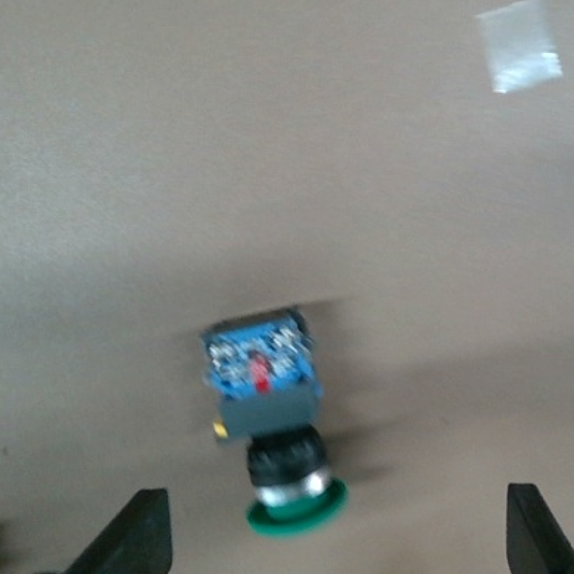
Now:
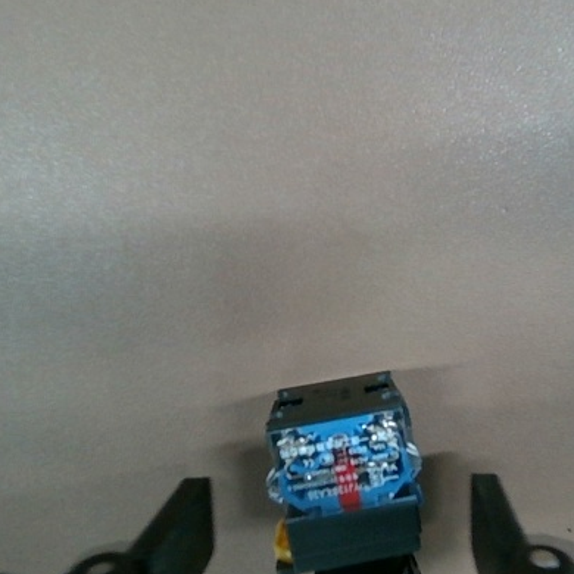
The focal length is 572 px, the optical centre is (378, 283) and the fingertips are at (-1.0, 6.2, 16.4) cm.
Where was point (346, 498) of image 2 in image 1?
[260, 386]
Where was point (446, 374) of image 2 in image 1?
[340, 304]
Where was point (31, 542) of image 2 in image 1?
[47, 438]
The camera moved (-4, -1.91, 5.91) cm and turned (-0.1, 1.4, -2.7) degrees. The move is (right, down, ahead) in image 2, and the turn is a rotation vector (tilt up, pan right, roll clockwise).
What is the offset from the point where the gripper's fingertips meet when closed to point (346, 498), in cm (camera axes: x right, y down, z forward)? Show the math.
Match in image 1: (260, 386)
Lens distortion: small
Corrected for the turn = (260, 386) rotated by (0.1, -1.4, 2.7) degrees = (241, 379)
Shift in y = 379 - 498 = -119 px
Pixels from centre = 379 - 283 = 96 px
Depth = (focal length * move down - pixels from centre * move ahead) / shift = (572 * (-1.91) - 96 * 5.91) / (-119) = (-1092.52 - 567.36) / (-119) = -1659.88 / (-119) = 13.9 cm
Right of the camera = (x - centre x) * depth / focal length = (346 - 378) * 13.9 / 572 = -0.8 cm
Down from the camera = (y - centre y) * depth / focal length = (498 - 283) * 13.9 / 572 = 5.2 cm
From the fingertips = (right, down, depth) - fingertips = (-0.8, 5.2, 13.9) - (-1.0, 6.2, 16.4) = (0.2, -1.0, -2.5) cm
Between the fingers? maybe
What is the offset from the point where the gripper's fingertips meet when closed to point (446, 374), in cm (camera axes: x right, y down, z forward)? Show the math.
Match in image 1: (340, 304)
Lens distortion: small
Corrected for the turn = (340, 304) rotated by (0.1, -1.4, 2.7) degrees = (325, 301)
Shift in x = 325 - 446 = -121 px
Pixels from centre = 325 - 378 = -53 px
Depth = (focal length * move right - pixels from centre * move ahead) / shift = (572 * (-4) - (-53) * 5.91) / (-121) = (-2288 - (-313.23)) / (-121) = -1974.77 / (-121) = 16.3 cm
Right of the camera = (x - centre x) * depth / focal length = (446 - 378) * 16.3 / 572 = 1.9 cm
Down from the camera = (y - centre y) * depth / focal length = (374 - 283) * 16.3 / 572 = 2.6 cm
From the fingertips = (right, down, depth) - fingertips = (1.9, 2.6, 16.3) - (-1.0, 6.2, 16.4) = (2.9, -3.6, -0.1) cm
Between the fingers? no
